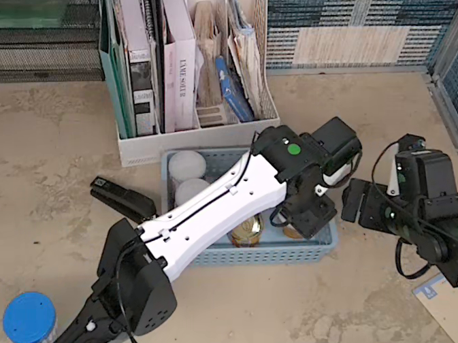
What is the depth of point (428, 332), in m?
0.86
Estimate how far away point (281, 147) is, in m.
0.64
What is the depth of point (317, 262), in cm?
92.7
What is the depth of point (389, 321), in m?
0.87
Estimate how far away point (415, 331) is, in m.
0.86
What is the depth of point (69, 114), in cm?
116.2
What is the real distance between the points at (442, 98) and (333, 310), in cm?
64.0
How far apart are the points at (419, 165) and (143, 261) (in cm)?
36.2
